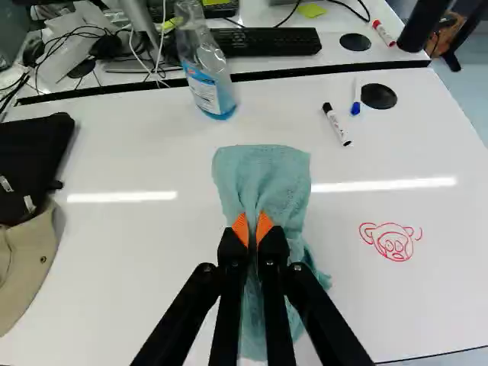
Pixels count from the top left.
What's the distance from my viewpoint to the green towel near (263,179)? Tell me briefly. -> About 15 centimeters.
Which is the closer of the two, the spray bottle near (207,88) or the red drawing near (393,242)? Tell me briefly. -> The nearer one is the red drawing.
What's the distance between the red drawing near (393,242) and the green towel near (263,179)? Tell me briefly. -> Best guess: 29 centimeters.
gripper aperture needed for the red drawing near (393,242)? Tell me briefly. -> About 9 centimeters.
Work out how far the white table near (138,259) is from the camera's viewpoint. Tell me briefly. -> Roughly 31 centimeters from the viewpoint.
